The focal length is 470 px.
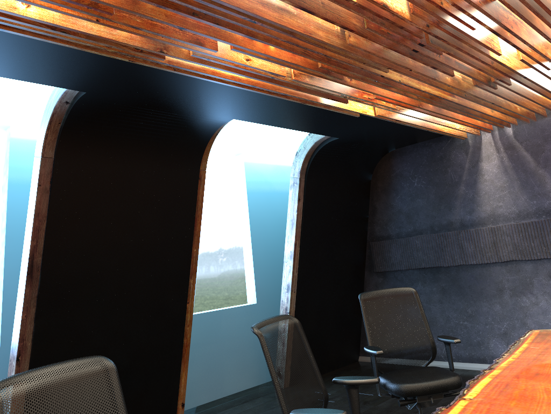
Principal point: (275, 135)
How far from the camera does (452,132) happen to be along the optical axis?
6.03m

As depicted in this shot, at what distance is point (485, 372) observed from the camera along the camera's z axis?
2714 millimetres

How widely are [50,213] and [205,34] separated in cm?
237

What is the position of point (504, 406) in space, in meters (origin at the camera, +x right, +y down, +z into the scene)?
(1.02, 1.21, 2.11)

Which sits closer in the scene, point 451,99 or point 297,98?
point 297,98

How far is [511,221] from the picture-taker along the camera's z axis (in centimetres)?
595

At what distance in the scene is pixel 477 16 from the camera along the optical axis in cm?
305

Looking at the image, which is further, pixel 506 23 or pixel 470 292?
pixel 470 292

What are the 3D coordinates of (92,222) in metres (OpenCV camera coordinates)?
(-1.69, 0.80, 4.37)

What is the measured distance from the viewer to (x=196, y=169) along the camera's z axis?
5.18m

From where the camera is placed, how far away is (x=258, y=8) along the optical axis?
8.90 ft

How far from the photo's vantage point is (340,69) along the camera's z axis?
3589 millimetres

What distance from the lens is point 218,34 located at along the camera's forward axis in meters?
2.93

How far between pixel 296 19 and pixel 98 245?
2891mm

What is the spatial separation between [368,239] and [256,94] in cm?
407

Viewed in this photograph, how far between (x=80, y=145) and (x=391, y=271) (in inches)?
192

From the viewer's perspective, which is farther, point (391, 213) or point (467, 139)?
point (391, 213)

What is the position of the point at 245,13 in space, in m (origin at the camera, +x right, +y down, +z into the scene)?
(-0.18, -0.70, 2.72)

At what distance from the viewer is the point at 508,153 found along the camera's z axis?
19.9ft

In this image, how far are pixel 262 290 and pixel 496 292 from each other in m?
3.15

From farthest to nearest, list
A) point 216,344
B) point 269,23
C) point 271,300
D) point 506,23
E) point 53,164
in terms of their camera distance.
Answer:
1. point 271,300
2. point 216,344
3. point 53,164
4. point 506,23
5. point 269,23

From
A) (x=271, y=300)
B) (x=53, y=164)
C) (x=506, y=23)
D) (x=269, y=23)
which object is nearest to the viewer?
(x=269, y=23)

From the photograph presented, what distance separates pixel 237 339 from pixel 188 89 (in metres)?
3.98
